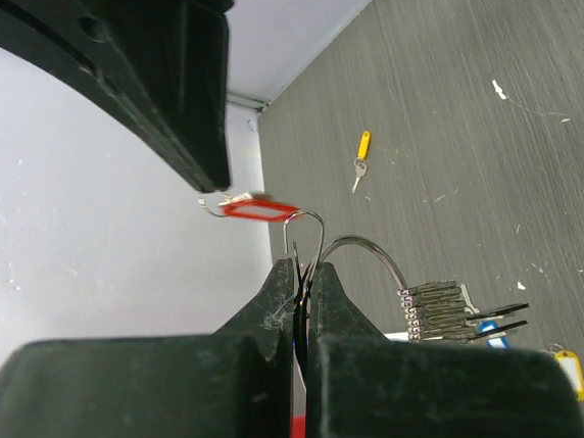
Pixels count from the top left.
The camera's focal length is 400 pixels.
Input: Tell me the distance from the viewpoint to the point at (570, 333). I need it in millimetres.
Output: The camera is separated from the point at (570, 333) by 388 mm.
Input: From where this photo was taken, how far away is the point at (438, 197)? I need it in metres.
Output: From the viewpoint of this photo, the point at (438, 197) is 0.532 m away.
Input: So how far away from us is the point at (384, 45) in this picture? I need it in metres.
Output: In this image, the depth of the point at (384, 45) is roughly 0.638 m.
